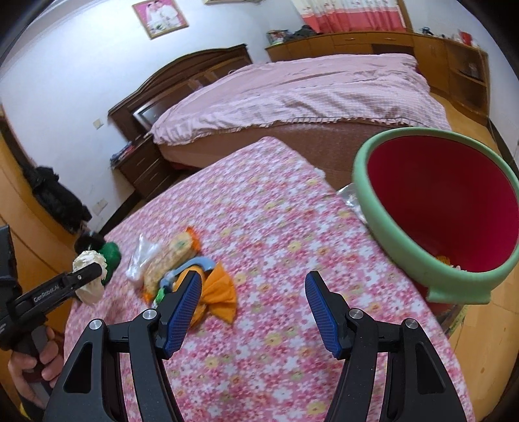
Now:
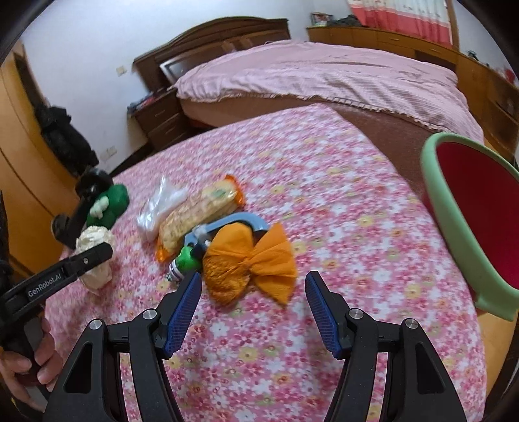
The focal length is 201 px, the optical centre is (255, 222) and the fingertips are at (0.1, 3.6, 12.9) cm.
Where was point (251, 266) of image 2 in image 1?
[203, 297]
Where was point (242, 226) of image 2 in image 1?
[197, 268]
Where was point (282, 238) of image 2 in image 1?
[222, 273]
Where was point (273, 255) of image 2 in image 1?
[217, 288]
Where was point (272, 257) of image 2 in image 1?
[216, 289]
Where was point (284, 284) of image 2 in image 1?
[229, 308]
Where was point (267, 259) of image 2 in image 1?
[213, 291]
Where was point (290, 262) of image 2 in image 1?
[229, 290]
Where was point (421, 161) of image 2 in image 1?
[354, 171]
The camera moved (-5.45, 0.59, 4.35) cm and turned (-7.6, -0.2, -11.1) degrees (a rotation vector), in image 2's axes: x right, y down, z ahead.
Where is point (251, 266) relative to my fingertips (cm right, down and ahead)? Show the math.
Match in image 1: (203, 297)
Lens distortion: too large to triangulate
Depth by eye ≈ 13.6 cm
Right of the camera = (x - centre x) · depth / focal length = (251 - 255) · 13.6 / 201 = -0.3 cm
Down from the camera = (y - centre y) · depth / focal length = (266 - 222) · 13.6 / 201 = 3.0 cm
From the fingertips = (right, down, depth) - fingertips = (-0.3, 3.0, 13.6) - (0.1, 3.6, 12.9) = (-0.4, -0.6, 0.7) cm
Would the fingertips close on that exact spot? maybe
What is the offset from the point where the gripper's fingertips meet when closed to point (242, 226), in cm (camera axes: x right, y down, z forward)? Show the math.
Match in image 1: (197, 268)
Lens distortion: too large to triangulate
Depth by eye ≈ 15.4 cm
Right of the camera = (x - centre x) · depth / focal length = (242 - 255) · 15.4 / 201 = -1.0 cm
Down from the camera = (y - centre y) · depth / focal length = (226 - 222) · 15.4 / 201 = 0.3 cm
From the fingertips = (right, down, depth) - fingertips = (-1.0, 0.3, 15.4) - (0.1, 3.6, 12.9) = (-1.1, -3.3, 2.5) cm
Would the fingertips close on that exact spot? no
